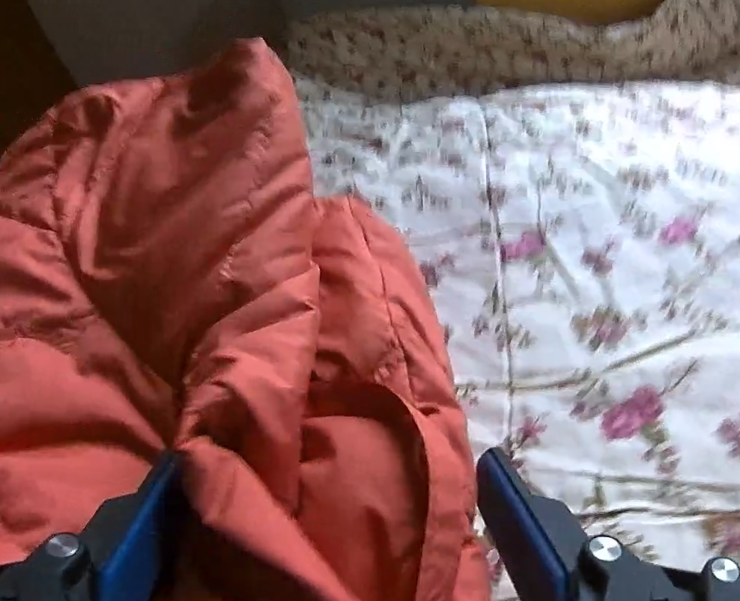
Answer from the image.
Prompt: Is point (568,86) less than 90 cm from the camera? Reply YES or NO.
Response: YES

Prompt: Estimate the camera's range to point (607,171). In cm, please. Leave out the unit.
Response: 31.3

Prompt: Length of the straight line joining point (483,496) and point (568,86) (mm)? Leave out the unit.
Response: 540

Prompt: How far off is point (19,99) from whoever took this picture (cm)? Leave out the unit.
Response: 107.8

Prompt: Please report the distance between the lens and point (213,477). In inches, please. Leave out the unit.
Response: 3.5

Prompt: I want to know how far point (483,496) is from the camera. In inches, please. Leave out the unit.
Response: 4.0

